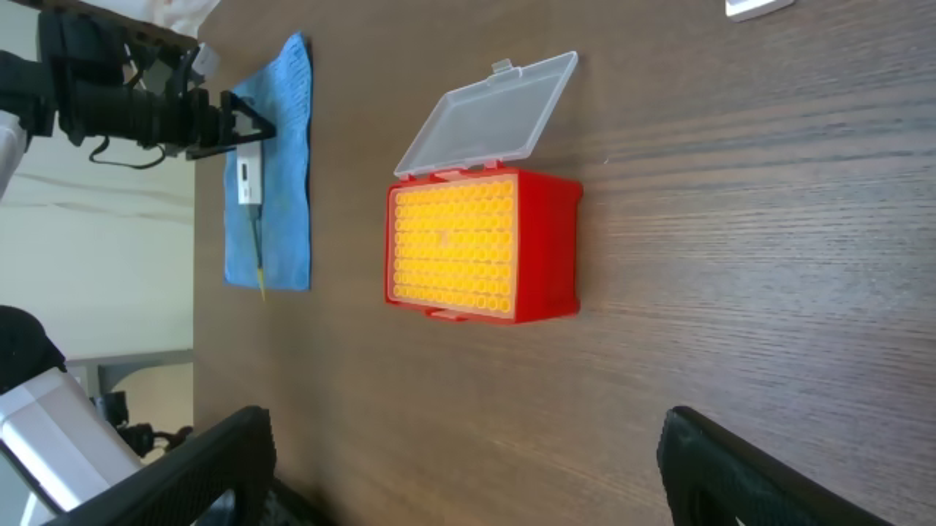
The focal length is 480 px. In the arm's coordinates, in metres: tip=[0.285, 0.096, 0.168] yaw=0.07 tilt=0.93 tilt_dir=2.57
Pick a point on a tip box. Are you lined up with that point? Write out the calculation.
Tip box: at (483, 249)
Going straight down, the gripper lands at: (757, 339)
Error right in the picture ≈ -0.123 m
Error up in the picture ≈ 0.042 m
Picture right, in the arm's axes = (cos(yaw), sin(yaw)) = (cos(0.07), sin(0.07)) = (0.998, 0.070)
Picture up, in the arm's axes = (-sin(yaw), cos(yaw)) = (-0.070, 0.998)
Move = error right × picture right + error up × picture up = -0.123 × (0.998, 0.070) + 0.042 × (-0.070, 0.998) = (-0.126, 0.033) m
Goal = tip + move = (0.285, 0.096) + (-0.126, 0.033) = (0.159, 0.129) m
Length of the move = √((-0.126)² + 0.033²) = 0.130 m
Lined up (within 0.02 m)? 0.130 ≥ 0.02, so no
